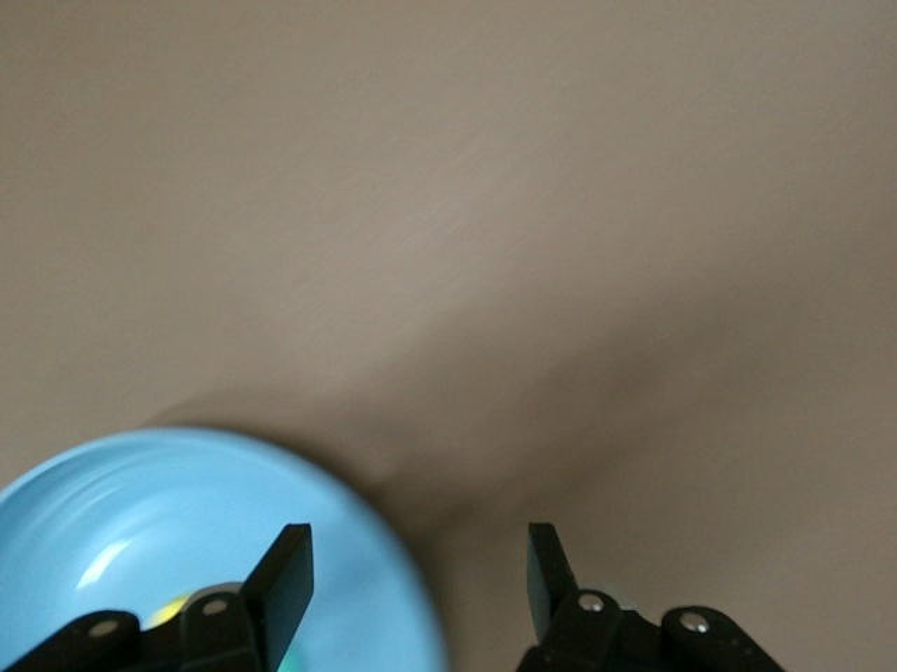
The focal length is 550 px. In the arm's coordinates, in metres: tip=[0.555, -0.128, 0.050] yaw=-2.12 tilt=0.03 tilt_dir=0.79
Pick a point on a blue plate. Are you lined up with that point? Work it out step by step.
Blue plate: at (132, 521)
Where the gripper would land: (431, 484)
Error right in the picture ≈ -0.122 m
Error up in the picture ≈ -0.013 m
Picture right, in the arm's axes = (cos(yaw), sin(yaw)) = (cos(-2.12), sin(-2.12)) = (-0.522, -0.853)
Picture up, in the arm's axes = (-sin(yaw), cos(yaw)) = (0.853, -0.522)
Move = error right · picture right + error up · picture up = -0.122 · (-0.522, -0.853) + (-0.013) · (0.853, -0.522) = (0.053, 0.111) m
Goal = tip + move = (0.555, -0.128) + (0.053, 0.111) = (0.608, -0.017) m
Length of the move = √(0.053² + 0.111²) = 0.123 m
Lined up (within 0.02 m)? 0.123 ≥ 0.02, so no
